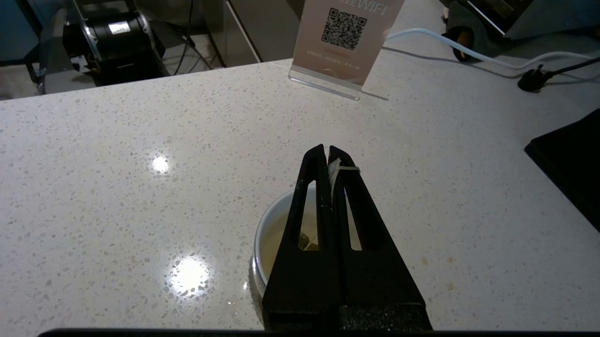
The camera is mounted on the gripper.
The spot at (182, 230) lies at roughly 274 mm from the camera.
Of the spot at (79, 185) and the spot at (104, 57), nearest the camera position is the spot at (79, 185).
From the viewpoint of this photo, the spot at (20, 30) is 1152 mm away.
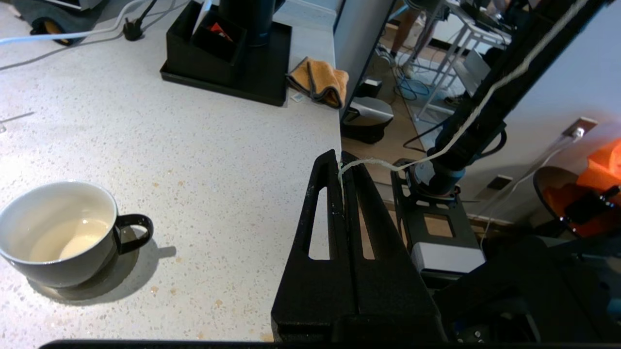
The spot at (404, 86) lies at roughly 2669 mm from the camera.
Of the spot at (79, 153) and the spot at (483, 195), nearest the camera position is the spot at (79, 153).
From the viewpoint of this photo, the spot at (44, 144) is 426 mm away.
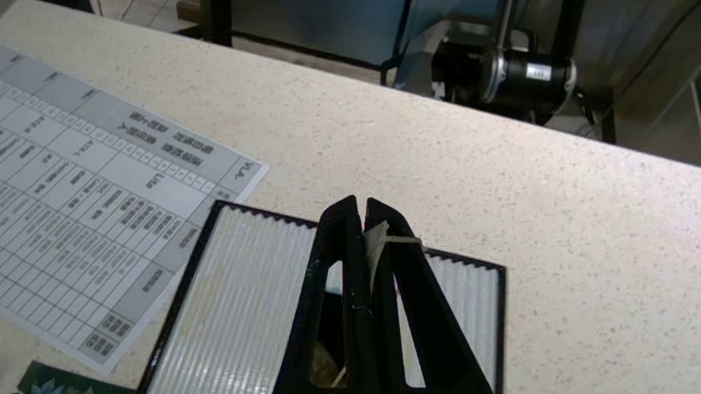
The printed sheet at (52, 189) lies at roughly 409 mm from the camera.
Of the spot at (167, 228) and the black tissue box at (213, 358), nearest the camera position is the black tissue box at (213, 358).
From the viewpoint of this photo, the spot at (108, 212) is 405 mm away.
